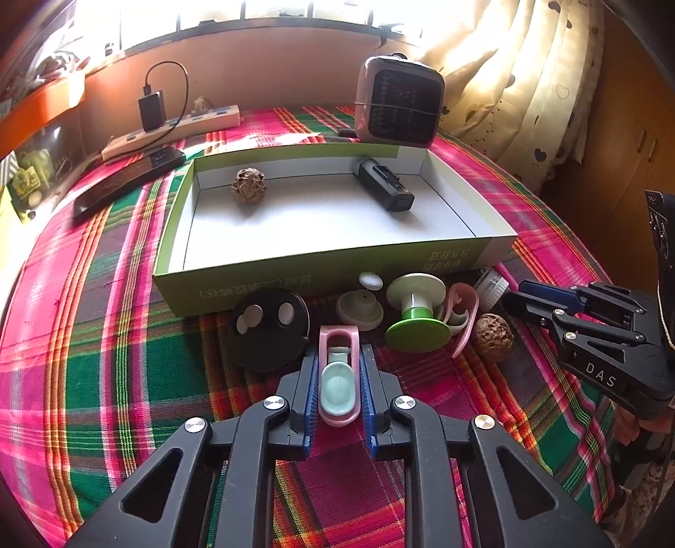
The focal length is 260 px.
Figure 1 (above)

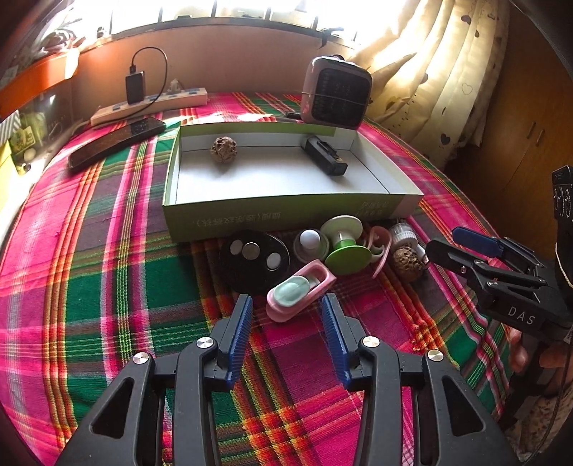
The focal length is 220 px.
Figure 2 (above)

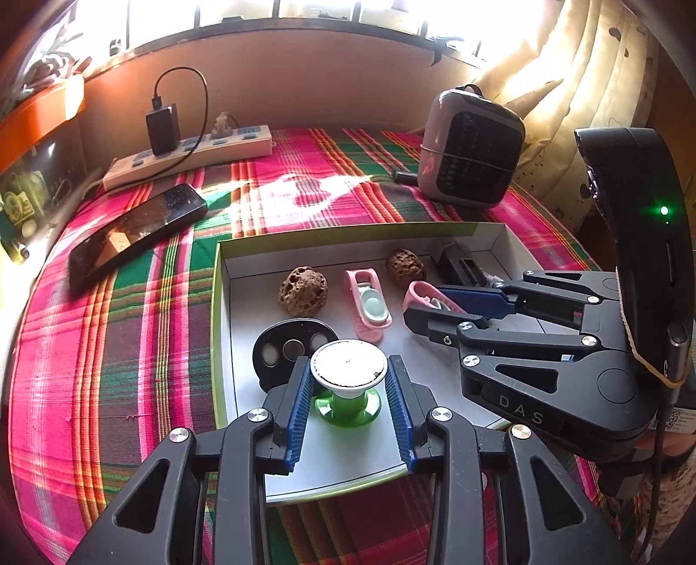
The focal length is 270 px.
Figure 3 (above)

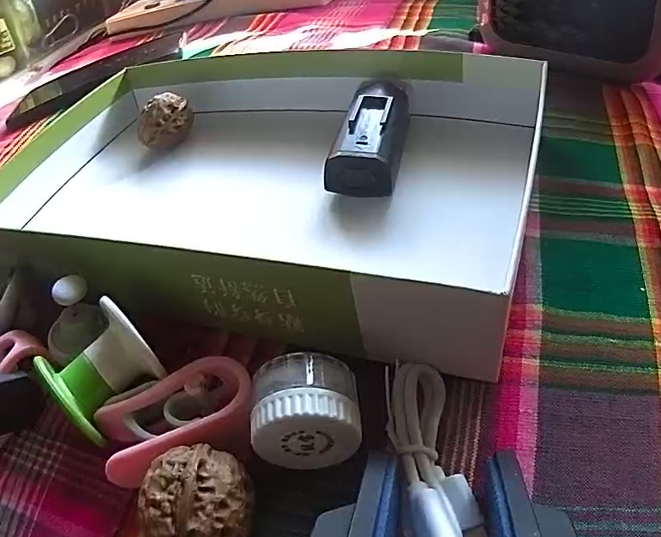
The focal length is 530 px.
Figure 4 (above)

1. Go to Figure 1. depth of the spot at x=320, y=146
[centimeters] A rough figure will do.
22
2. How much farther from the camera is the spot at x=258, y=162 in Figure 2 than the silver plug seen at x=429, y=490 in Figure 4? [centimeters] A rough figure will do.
12
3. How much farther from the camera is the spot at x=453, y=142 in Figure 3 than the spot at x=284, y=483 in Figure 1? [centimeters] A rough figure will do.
13
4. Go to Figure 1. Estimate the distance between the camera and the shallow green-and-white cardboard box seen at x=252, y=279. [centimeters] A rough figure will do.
12
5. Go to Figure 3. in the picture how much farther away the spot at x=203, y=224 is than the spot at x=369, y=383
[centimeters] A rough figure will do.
11
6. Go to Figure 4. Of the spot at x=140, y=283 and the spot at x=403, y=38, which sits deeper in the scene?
spot at x=403, y=38
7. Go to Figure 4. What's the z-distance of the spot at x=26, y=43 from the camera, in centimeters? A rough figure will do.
55
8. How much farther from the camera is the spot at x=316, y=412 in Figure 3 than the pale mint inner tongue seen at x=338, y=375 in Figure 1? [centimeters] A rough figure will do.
3
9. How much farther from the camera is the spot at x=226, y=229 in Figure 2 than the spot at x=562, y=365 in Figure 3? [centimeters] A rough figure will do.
7
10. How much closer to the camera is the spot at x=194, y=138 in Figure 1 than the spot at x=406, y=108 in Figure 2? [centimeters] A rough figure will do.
30
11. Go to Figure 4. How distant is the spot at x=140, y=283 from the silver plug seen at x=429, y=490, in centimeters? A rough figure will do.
11
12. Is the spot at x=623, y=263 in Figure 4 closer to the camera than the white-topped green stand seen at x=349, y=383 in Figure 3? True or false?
False
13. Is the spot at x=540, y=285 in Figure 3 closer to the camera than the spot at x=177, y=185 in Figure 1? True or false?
True
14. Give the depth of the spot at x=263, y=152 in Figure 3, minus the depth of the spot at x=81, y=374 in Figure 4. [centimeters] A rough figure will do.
17
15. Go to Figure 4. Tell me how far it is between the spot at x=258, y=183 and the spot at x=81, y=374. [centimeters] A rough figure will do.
12
